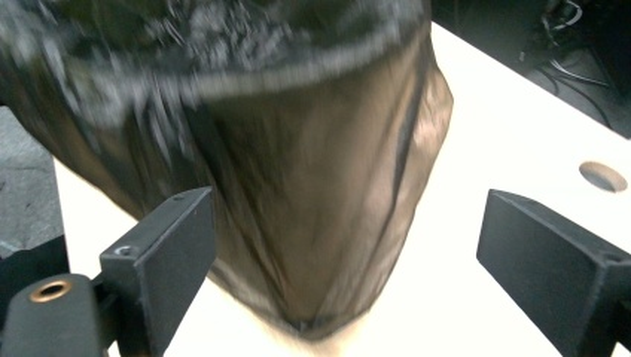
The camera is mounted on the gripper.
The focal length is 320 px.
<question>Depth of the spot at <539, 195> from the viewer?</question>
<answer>338 mm.</answer>
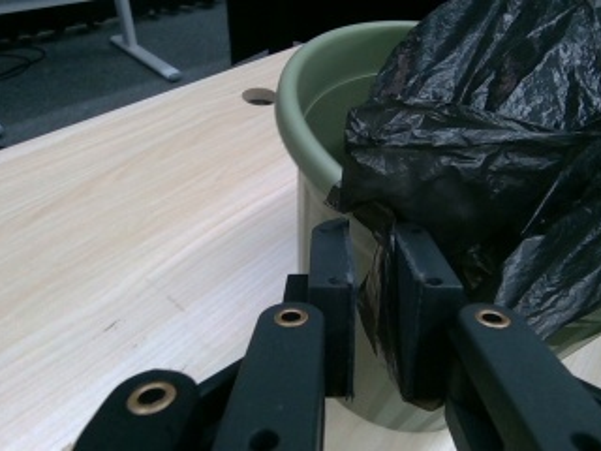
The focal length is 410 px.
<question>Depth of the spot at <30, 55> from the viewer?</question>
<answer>1935 mm.</answer>
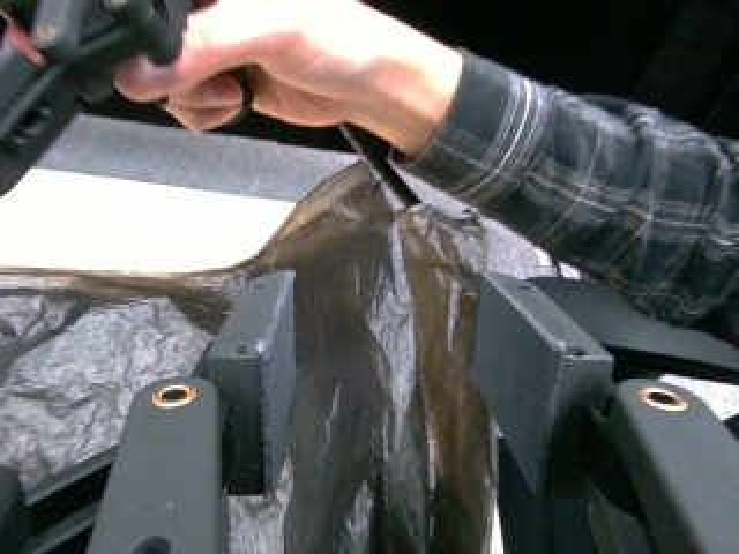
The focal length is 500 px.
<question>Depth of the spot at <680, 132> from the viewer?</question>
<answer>304 mm.</answer>
